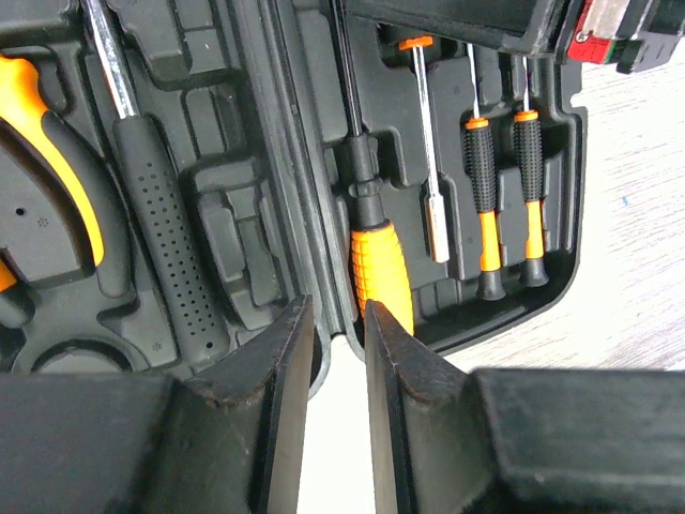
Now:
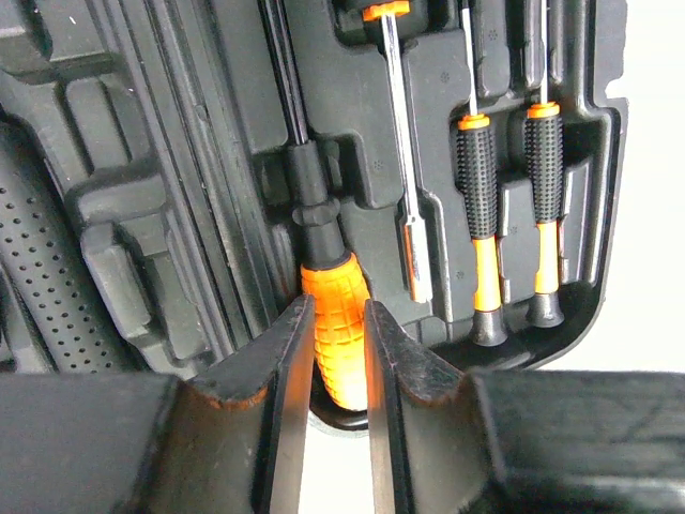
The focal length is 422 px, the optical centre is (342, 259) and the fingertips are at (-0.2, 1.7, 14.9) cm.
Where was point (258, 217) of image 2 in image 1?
[326, 189]
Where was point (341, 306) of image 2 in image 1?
[382, 261]
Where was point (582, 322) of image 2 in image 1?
[563, 282]
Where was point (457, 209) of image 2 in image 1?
[466, 189]
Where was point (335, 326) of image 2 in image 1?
[379, 275]
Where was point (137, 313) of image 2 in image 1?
[236, 261]
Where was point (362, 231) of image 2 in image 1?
[395, 206]
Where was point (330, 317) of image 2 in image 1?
[374, 268]
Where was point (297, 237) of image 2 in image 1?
[351, 206]
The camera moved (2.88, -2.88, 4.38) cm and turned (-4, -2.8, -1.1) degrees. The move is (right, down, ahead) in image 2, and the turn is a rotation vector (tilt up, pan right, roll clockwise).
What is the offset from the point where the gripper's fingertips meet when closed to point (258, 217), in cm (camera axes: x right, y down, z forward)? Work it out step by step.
Same point in image 1: (326, 189)
Lens distortion: small
With the camera's turn undone = (326, 189) rotated by (4, 2.8, 1.1) degrees = (348, 158)
Parallax in x = 348 - 258 = 90 px
Pixels from centre = 348 - 342 = 6 px
Depth = (focal length * move right - pixels from centre * move ahead) / parallax = (422 * 2.88 - 6 * 4.38) / 90 = (1215.36 - 26.28) / 90 = 1189.08 / 90 = 13.2 cm
Right of the camera = (x - centre x) * depth / focal length = (258 - 342) * 13.2 / 422 = -2.6 cm
Down from the camera = (y - centre y) * depth / focal length = (217 - 259) * 13.2 / 422 = -1.3 cm
From the fingertips = (right, down, depth) - fingertips = (-2.6, -1.3, 13.2) - (-0.2, 1.7, 14.9) = (-2.4, -3.0, -1.7) cm
Between the fingers? no
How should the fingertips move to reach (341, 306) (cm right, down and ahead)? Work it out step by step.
Same point in image 1: (382, 261)
Lens distortion: small
With the camera's turn undone = (382, 261) rotated by (4, 2.8, 1.1) degrees = (403, 232)
Parallax in y = 232 - 306 = -74 px
Pixels from centre = 232 - 259 = -27 px
Depth = (focal length * move down - pixels from centre * move ahead) / parallax = (422 * (-2.88) - (-27) * 4.38) / (-74) = (-1215.36 - (-118.26)) / (-74) = -1097.1 / (-74) = 14.8 cm
Right of the camera = (x - centre x) * depth / focal length = (341 - 342) * 14.8 / 422 = 0.0 cm
Down from the camera = (y - centre y) * depth / focal length = (306 - 259) * 14.8 / 422 = 1.6 cm
From the fingertips = (right, down, depth) - fingertips = (0.0, 1.6, 14.8) - (-0.2, 1.7, 14.9) = (0.2, -0.1, -0.1) cm
Between the fingers? yes
